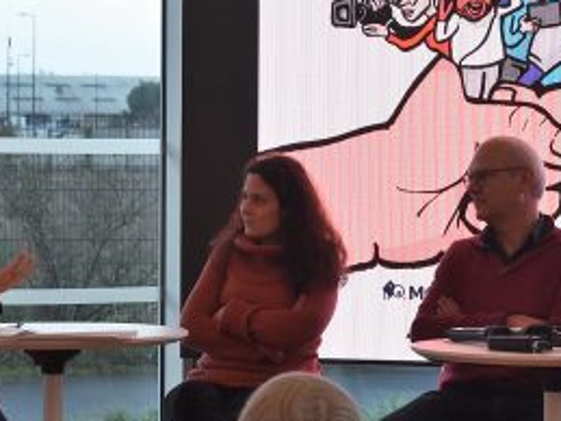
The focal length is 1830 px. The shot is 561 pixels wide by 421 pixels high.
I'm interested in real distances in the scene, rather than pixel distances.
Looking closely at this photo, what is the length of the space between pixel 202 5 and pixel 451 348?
1567 millimetres

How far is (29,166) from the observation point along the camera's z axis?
5.87 metres

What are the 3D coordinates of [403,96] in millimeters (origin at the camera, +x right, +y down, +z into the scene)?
(376, -346, 5571)

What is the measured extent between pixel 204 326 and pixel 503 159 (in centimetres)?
98

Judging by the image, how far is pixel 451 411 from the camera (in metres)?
5.22

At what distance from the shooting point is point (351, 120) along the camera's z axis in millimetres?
5578

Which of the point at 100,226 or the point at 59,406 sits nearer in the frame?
the point at 59,406

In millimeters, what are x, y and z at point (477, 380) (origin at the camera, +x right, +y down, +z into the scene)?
(567, 489, 5276)

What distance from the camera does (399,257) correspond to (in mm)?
5571

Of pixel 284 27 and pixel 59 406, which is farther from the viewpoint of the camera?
pixel 284 27

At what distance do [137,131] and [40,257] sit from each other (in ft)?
1.70

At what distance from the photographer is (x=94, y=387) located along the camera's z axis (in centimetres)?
590

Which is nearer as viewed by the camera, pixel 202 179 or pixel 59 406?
pixel 59 406

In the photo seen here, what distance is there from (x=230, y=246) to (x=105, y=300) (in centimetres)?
69

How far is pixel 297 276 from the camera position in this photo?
17.5 feet

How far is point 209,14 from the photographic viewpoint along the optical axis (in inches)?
220

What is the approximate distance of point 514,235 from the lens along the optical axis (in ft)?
17.5

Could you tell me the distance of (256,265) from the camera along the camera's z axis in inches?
212

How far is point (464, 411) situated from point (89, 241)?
4.69ft

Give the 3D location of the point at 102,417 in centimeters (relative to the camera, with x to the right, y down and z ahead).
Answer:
(-57, 67, 592)

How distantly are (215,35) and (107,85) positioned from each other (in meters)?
0.53
